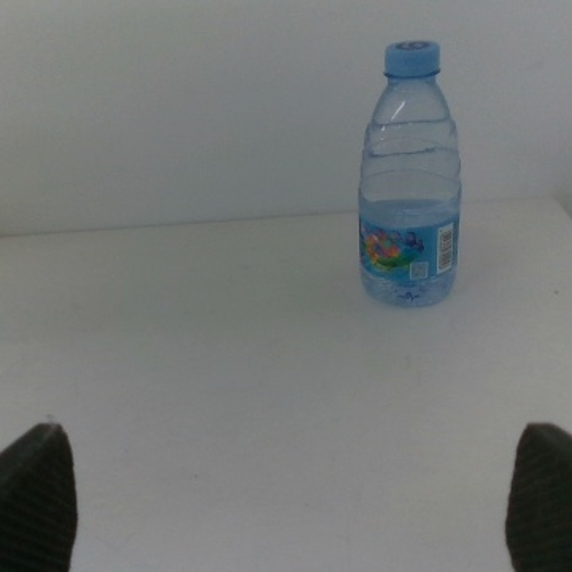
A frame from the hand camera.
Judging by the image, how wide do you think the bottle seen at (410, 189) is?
6.0 cm

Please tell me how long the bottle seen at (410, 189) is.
16.6 cm

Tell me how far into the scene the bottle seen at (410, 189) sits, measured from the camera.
45.0 cm

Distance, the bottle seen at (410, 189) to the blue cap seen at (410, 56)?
7.9 cm

